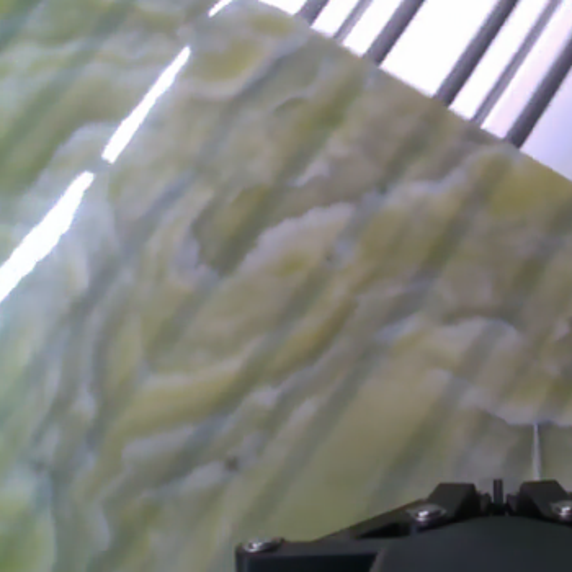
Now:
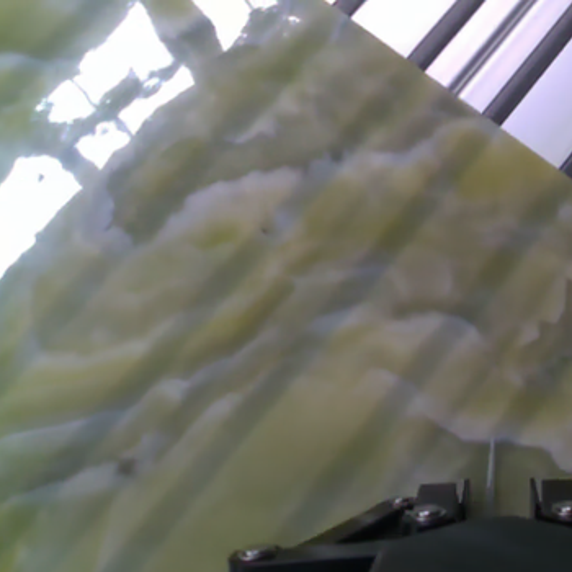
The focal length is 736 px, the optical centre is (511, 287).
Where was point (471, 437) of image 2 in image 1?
[517, 421]
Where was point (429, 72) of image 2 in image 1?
[453, 108]
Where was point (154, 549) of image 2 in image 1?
[262, 532]
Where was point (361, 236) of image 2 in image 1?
[410, 255]
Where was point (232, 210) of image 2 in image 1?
[299, 242]
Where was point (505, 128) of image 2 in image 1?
[524, 150]
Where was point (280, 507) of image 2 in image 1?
[362, 490]
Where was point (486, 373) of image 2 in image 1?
[525, 366]
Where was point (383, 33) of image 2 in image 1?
[413, 75]
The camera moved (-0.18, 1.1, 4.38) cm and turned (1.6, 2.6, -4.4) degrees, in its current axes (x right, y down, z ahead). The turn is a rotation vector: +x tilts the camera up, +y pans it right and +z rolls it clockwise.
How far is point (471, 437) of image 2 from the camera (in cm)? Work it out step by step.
In image 1: (517, 421)
Lens distortion: small
Corrected for the turn = (517, 421) rotated by (-1.6, -2.6, 4.4) degrees = (472, 441)
Shift in y = 441 - 437 = 4 px, too small to triangulate
Estimated depth ~ 27.1 cm
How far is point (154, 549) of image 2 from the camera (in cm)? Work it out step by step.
In image 1: (262, 532)
Lens distortion: small
Corrected for the turn = (262, 532) rotated by (-1.6, -2.6, 4.4) degrees = (202, 538)
Shift in x = 202 - 154 = 48 px
Pixels from centre = 202 - 511 = -309 px
Depth = (focal length * move right - pixels from centre * move ahead) / shift = (736 * (-0.18) - (-309) * 4.38) / 48 = (-132.48 - (-1353.42)) / 48 = 1220.94 / 48 = 25.4 cm
